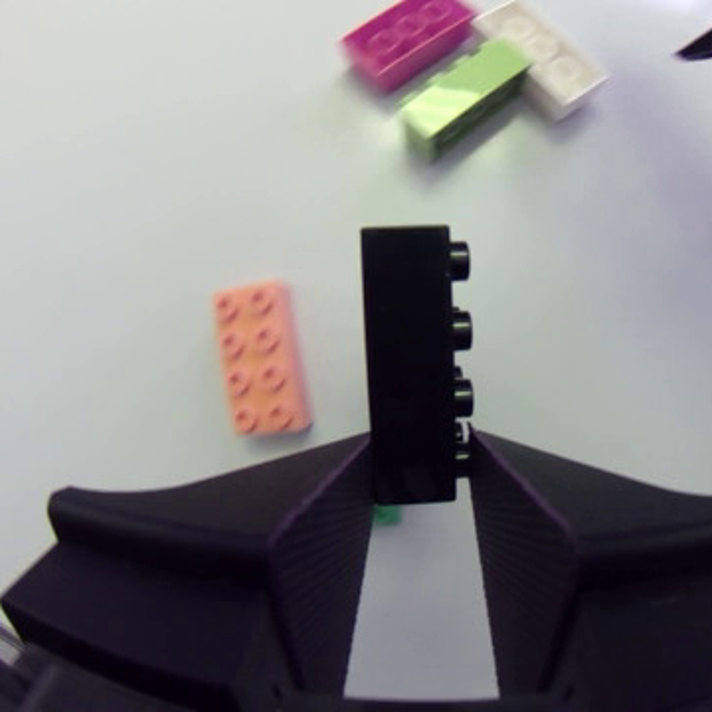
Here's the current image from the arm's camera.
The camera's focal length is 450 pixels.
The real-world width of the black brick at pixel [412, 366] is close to 23 mm.
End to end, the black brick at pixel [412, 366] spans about 73 mm.
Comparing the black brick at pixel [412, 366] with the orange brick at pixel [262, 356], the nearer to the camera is the black brick.
